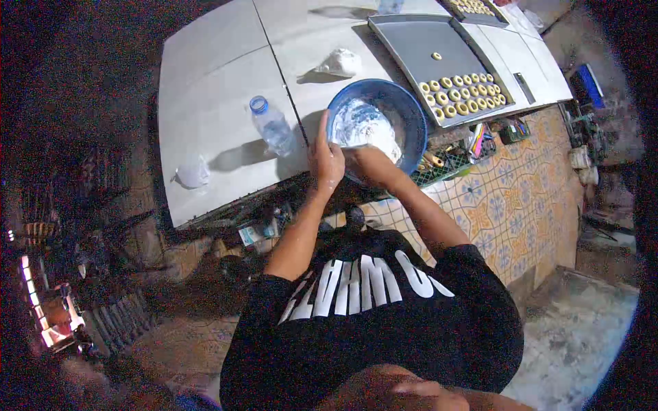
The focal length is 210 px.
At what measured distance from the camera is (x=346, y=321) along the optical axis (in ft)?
0.846

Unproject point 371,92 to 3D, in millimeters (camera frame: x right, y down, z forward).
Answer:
(111, -300, 486)

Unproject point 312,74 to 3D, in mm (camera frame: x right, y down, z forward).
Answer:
(-52, -400, 545)

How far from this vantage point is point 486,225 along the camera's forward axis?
1451mm

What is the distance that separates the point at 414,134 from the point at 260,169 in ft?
1.429

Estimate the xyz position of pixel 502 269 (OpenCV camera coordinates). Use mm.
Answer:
(1684, 611, 1461)

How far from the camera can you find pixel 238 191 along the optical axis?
55.5 centimetres

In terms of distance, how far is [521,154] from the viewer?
1.396 m

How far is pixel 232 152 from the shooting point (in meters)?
0.564

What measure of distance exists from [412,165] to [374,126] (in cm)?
15.2

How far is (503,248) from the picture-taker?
4.715 feet

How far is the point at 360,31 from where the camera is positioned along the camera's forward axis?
0.511m

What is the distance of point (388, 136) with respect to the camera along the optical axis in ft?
1.731

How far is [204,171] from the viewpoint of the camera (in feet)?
1.717
